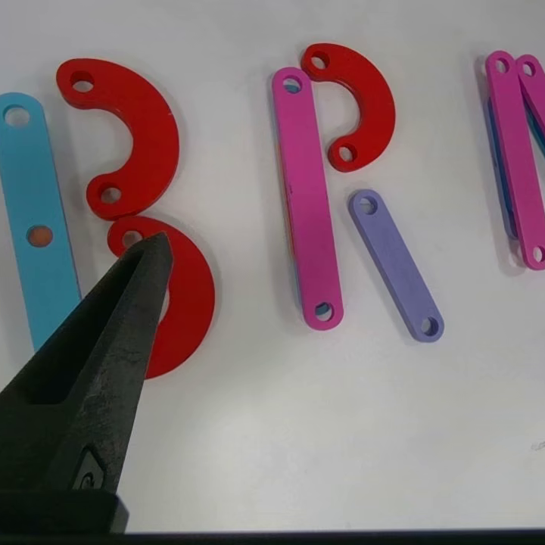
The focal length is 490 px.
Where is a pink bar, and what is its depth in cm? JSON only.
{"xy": [517, 160], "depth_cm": 28.2}
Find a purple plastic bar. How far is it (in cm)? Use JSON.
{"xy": [298, 137], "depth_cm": 24.0}
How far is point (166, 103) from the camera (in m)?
0.223
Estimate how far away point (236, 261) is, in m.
0.235
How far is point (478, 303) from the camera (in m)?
0.276
